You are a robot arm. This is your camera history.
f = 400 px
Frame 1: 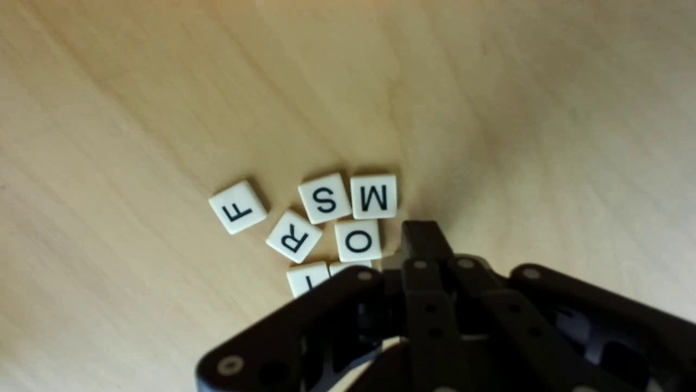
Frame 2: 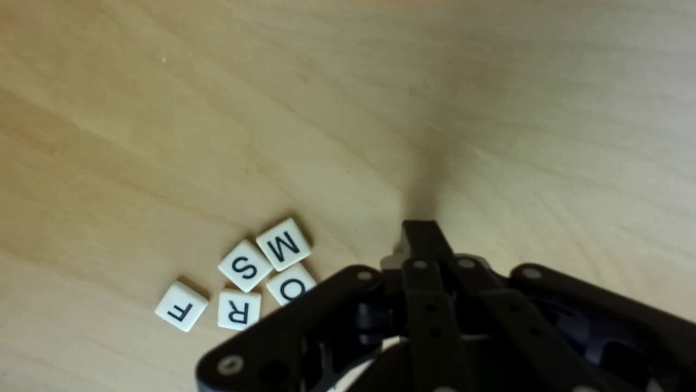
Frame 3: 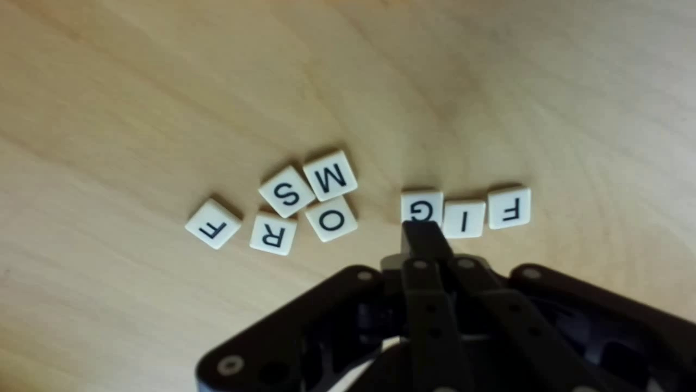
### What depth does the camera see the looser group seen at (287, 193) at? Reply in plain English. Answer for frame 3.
Relative to the camera, the looser group seen at (287, 193) sits at a depth of 172 millimetres.

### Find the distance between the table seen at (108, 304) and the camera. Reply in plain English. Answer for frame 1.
The distance between the lens and the table seen at (108, 304) is 192 millimetres.

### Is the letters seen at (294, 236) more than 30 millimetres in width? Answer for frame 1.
No.

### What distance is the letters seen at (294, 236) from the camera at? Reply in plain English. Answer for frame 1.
Relative to the camera, the letters seen at (294, 236) sits at a depth of 171 millimetres.

